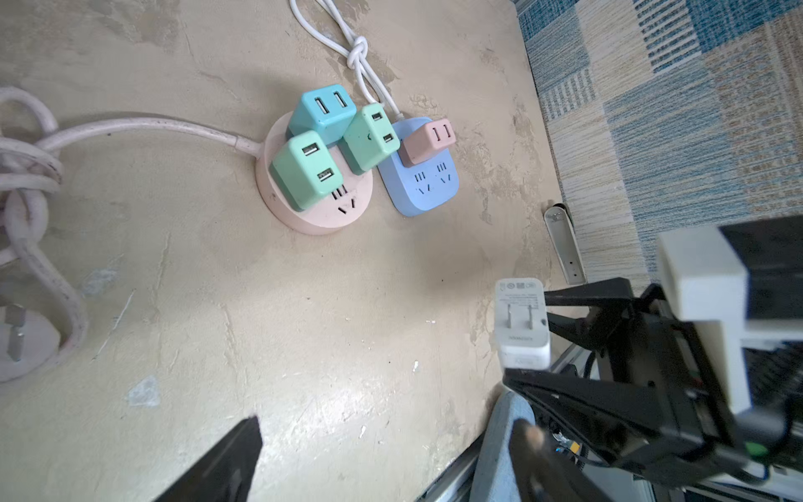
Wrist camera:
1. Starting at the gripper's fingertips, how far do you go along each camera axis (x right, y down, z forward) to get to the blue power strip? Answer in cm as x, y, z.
(4.1, -11.1, 21.9)
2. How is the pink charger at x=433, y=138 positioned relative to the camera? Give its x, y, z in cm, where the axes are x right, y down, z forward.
(4.5, -9.2, 26.5)
